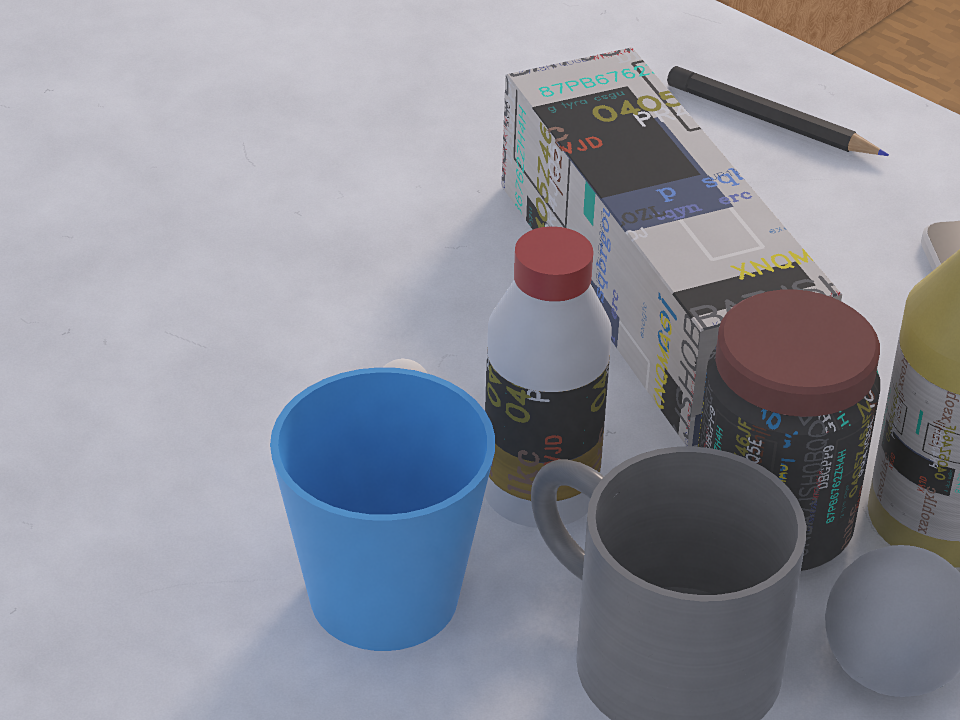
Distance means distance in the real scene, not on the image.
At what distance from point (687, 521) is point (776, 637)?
2.70 inches

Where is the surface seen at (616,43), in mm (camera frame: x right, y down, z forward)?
(73, -169, 1191)

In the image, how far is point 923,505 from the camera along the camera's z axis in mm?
885

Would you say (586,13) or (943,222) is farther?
(586,13)

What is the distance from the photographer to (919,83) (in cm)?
251.9

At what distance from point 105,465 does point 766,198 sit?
35.6 cm

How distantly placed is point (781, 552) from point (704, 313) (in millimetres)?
124

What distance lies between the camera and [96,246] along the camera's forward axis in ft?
3.438

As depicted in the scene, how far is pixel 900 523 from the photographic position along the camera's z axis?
89.9 centimetres

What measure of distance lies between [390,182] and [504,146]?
0.200ft

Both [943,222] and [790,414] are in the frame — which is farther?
[943,222]

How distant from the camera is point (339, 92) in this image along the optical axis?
115.0 centimetres

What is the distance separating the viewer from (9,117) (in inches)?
44.34

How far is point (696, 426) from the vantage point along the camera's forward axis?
37.17 inches

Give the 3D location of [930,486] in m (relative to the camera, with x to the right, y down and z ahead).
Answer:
(0.177, 0.050, 0.877)

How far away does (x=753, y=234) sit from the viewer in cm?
95.7
